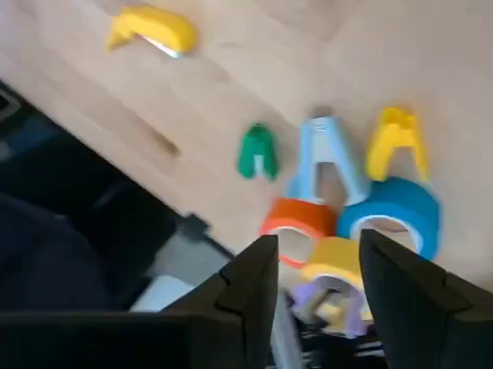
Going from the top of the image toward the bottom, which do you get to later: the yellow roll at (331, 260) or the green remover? The yellow roll
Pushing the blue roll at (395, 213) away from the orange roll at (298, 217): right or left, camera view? Right
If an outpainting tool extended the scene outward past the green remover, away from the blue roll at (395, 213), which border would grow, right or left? Left
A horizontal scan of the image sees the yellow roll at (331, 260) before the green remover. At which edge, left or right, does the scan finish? Left
